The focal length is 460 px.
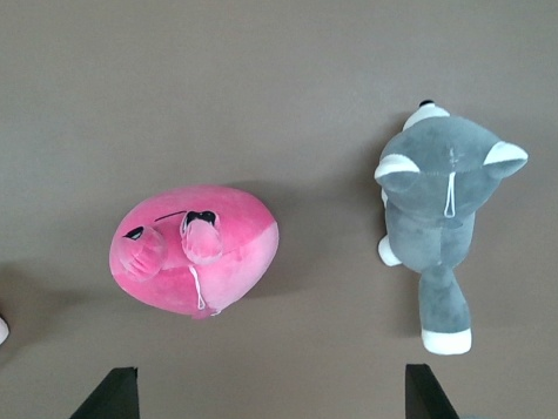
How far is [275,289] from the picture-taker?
0.61 m

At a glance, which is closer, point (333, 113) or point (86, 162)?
point (333, 113)

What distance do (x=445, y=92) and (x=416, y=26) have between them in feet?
0.29

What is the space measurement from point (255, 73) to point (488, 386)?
0.52m

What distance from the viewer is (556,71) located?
536mm

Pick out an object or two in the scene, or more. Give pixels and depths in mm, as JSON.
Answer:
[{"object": "pink toy", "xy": [195, 249], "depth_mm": 408}]

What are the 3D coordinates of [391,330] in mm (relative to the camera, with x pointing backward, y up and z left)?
(-598, -161, -150)

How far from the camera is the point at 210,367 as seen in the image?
0.63 metres

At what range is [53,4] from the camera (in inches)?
23.08

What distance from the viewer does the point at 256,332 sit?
61.7 centimetres

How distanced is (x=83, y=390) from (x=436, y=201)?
0.55 metres

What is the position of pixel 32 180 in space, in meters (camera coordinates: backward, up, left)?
(-0.618, 0.039, 0.328)

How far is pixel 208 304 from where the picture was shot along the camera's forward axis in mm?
487

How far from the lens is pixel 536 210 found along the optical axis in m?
0.56

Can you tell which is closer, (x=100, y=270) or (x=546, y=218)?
(x=546, y=218)

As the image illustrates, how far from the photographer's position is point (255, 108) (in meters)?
0.58

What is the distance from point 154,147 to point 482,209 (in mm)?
429

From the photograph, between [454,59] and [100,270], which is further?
[100,270]
